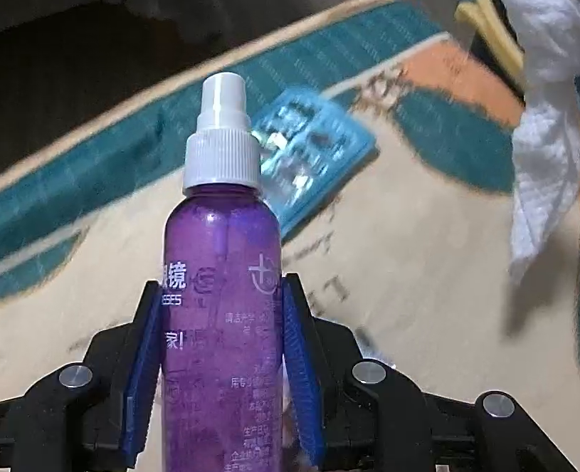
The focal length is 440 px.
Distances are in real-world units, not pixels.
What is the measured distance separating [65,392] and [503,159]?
28.1cm

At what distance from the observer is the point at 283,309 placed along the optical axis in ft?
0.375

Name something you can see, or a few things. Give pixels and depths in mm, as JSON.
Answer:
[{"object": "purple spray bottle", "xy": [223, 334], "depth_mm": 102}]

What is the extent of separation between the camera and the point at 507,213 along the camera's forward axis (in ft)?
0.828

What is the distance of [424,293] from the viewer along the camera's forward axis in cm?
23.1

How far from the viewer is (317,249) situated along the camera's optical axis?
0.238 m

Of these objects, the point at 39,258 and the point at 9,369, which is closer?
the point at 9,369

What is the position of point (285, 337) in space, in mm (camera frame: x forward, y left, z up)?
(108, 1, -25)

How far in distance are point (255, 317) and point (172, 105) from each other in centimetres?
20.3

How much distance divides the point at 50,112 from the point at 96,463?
61.3 cm

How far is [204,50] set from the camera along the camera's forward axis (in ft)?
1.985

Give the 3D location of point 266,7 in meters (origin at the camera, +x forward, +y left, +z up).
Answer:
(0.662, 0.031, 0.380)

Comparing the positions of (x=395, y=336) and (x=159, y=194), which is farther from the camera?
(x=159, y=194)

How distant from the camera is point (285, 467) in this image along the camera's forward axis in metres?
0.193

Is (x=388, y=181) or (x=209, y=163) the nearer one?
(x=209, y=163)

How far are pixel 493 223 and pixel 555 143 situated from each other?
0.322 feet

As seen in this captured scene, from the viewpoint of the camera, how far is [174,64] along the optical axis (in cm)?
59.0

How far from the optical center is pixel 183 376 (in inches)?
3.95
